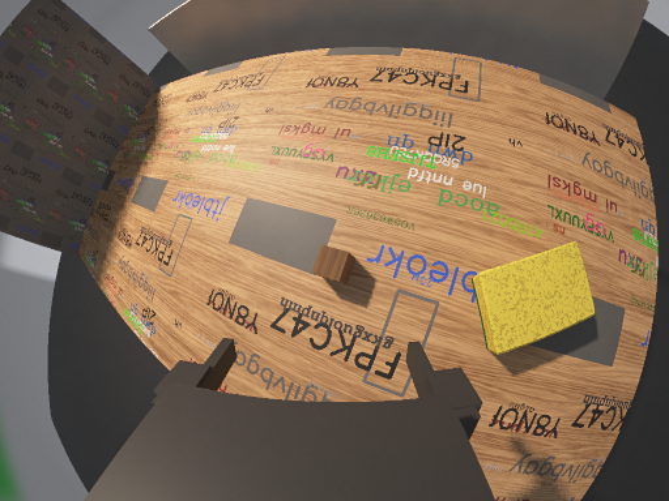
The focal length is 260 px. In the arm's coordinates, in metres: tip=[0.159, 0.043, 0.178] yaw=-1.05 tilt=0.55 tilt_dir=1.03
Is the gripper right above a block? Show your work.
Block: pixel (333, 264)
Where the gripper would land: (370, 334)
Gap right in the image ~ -0.028 m
Gap up in the image ~ 0.066 m
Image right, in the arm's axes = (cos(yaw), sin(yaw)) = (cos(-1.05), sin(-1.05)) = (0.498, -0.867)
Image up, in the arm's axes = (-sin(yaw), cos(yaw)) = (0.867, 0.498)
Move = gap right * image right + gap up * image up = -0.028 * (0.498, -0.867) + 0.066 * (0.867, 0.498) = (0.043, 0.057) m
Goal = tip + move = (0.159, 0.043) + (0.043, 0.057) = (0.202, 0.100) m
Distance to move = sqrt(0.043**2 + 0.057**2) = 0.071 m
Lined up (within 0.02 m)? 0.071 >= 0.02, so no
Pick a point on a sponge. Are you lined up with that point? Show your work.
Sponge: pixel (532, 298)
Where the gripper would land: (370, 334)
Gap right in the image ~ 0.147 m
Gap up in the image ~ 0.024 m
Image right, in the arm's axes = (cos(yaw), sin(yaw)) = (cos(-1.05), sin(-1.05)) = (0.498, -0.867)
Image up, in the arm's axes = (-sin(yaw), cos(yaw)) = (0.867, 0.498)
Move = gap right * image right + gap up * image up = 0.147 * (0.498, -0.867) + 0.024 * (0.867, 0.498) = (0.094, -0.115) m
Goal = tip + move = (0.159, 0.043) + (0.094, -0.115) = (0.253, -0.072) m
Distance to move = sqrt(0.094**2 + (-0.115)**2) = 0.149 m
Lined up (within 0.02 m)? 0.149 >= 0.02, so no
